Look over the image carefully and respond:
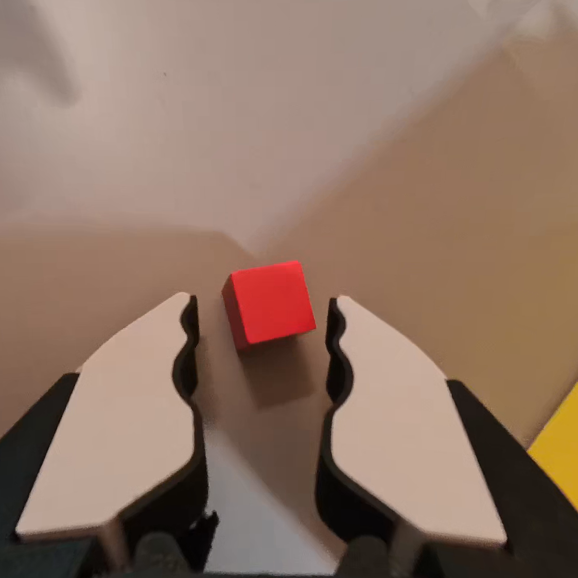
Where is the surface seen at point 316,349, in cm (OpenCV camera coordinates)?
(1.0, 2.5, 16.7)

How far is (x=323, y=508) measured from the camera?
76mm

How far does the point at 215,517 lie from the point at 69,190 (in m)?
0.133

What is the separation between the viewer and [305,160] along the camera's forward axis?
7.35 inches

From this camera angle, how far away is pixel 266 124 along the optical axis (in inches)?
7.31

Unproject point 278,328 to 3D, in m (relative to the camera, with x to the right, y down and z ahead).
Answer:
(-0.004, 0.014, 0.139)

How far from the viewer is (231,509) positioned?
0.144 metres

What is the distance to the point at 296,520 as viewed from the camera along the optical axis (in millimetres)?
149

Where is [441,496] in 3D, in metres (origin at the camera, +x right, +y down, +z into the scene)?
(0.025, 0.035, 0.068)

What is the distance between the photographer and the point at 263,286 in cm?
14.1

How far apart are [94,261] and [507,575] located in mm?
148

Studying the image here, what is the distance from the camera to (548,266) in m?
0.210

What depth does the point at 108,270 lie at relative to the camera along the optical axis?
0.152m

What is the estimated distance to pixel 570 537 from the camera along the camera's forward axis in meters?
0.063
